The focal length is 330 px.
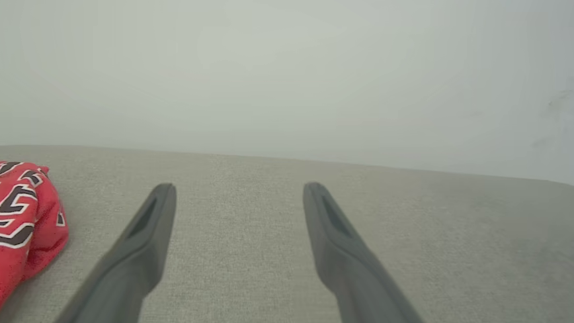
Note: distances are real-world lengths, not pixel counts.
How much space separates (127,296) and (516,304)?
0.349 meters

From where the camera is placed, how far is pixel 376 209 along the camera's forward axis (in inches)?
15.76

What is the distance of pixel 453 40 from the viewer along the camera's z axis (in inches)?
25.67

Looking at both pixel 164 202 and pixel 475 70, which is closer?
pixel 164 202

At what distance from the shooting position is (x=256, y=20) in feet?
1.848

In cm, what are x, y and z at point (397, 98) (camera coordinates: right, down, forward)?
(22.0, -12.7, 68.0)

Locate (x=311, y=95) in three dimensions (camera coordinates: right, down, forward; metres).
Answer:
(0.046, -0.128, 0.642)

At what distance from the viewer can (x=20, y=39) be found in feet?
1.630

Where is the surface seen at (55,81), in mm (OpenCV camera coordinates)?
(-415, -145, 536)

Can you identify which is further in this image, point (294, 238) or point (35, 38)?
point (35, 38)

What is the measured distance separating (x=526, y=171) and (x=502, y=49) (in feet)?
1.070

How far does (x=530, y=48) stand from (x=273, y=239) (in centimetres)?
69.4

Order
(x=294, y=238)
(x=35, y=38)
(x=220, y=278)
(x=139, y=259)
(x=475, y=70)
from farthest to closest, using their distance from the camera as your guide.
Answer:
(x=475, y=70) > (x=35, y=38) > (x=294, y=238) > (x=220, y=278) > (x=139, y=259)

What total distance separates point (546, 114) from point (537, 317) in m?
0.642

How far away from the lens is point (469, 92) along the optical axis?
2.324 ft

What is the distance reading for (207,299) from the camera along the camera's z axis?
0.242 metres

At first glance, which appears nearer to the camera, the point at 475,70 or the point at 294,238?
the point at 294,238

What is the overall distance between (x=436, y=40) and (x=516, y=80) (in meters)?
0.217

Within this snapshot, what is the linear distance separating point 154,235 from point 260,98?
56.1 cm

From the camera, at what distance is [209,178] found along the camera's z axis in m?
0.404

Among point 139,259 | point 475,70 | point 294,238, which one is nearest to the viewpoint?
point 139,259

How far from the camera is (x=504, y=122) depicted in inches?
29.80

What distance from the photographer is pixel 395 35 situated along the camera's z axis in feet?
2.049
